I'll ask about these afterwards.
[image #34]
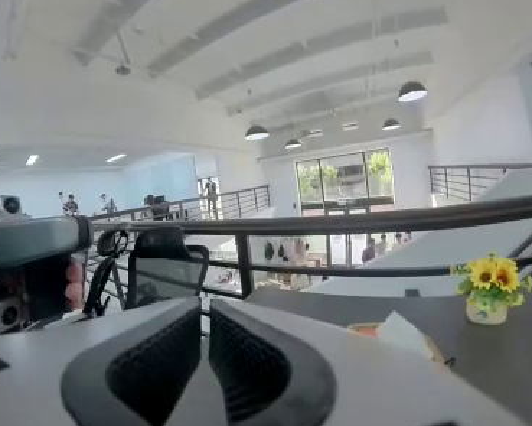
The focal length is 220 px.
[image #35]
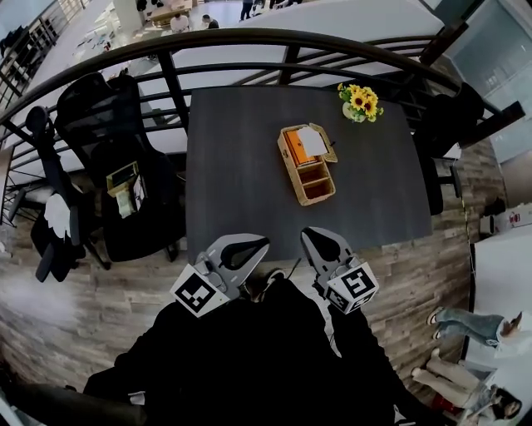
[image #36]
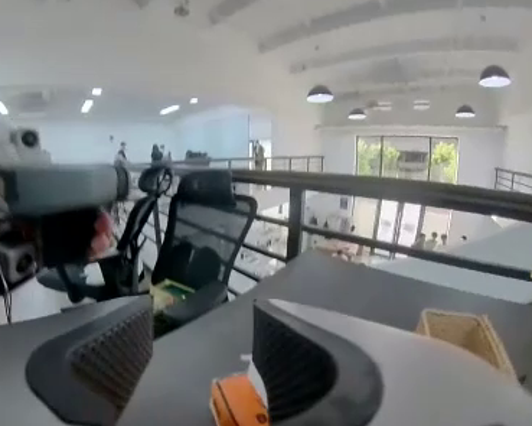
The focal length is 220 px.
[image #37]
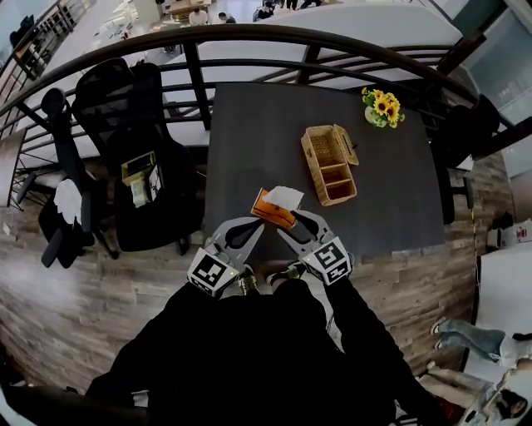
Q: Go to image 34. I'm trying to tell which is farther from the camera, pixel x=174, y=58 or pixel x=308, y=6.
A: Pixel x=174, y=58.
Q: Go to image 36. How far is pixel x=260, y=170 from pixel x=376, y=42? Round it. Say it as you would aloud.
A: Seventeen feet.
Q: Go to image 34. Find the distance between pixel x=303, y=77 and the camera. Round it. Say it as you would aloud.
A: Fifteen feet.
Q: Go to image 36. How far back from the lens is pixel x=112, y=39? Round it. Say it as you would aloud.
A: Seven feet.
